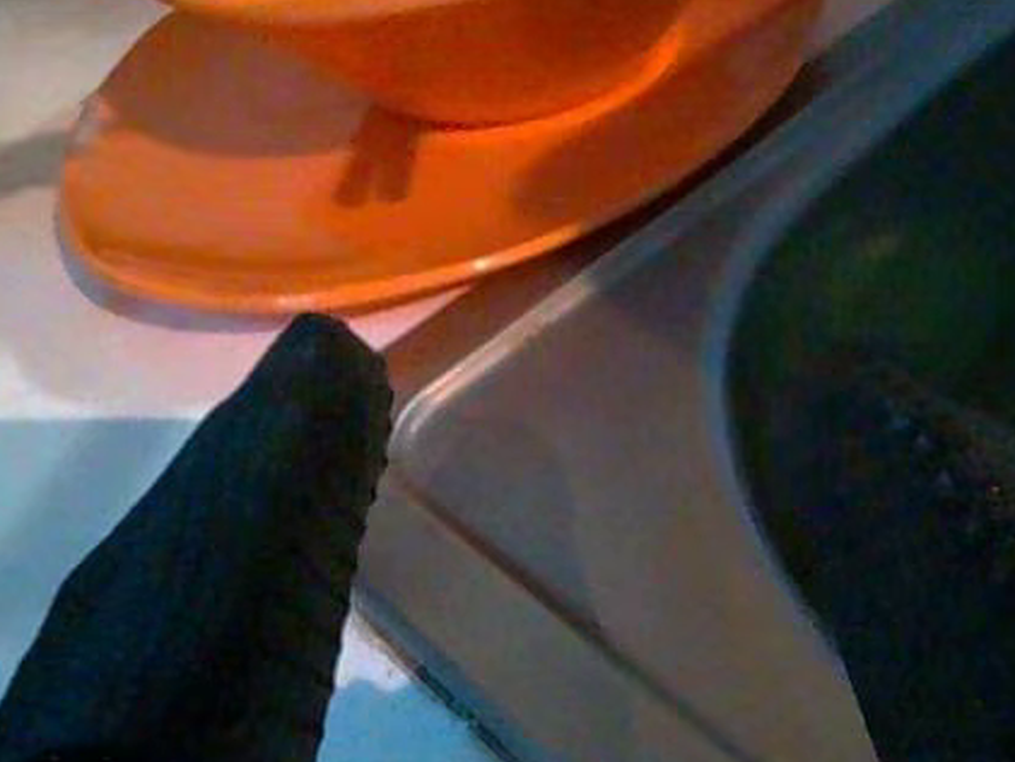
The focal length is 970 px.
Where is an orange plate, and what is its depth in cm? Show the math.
Position in the image: (237, 182)
Edge pixels: (60, 190), (783, 85)
Size in pixels = sqrt((783 - 60)**2 + (190 - 85)**2) = 731 px
Real size ~ 20.0 cm
Depth = focal length * real size / size in pixels = 970 * 20.0 / 731 = 26.5 cm
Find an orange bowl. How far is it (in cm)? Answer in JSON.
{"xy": [531, 34], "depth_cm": 21.4}
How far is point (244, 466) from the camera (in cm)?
7.4
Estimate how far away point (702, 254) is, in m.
0.216
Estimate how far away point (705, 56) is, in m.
0.272
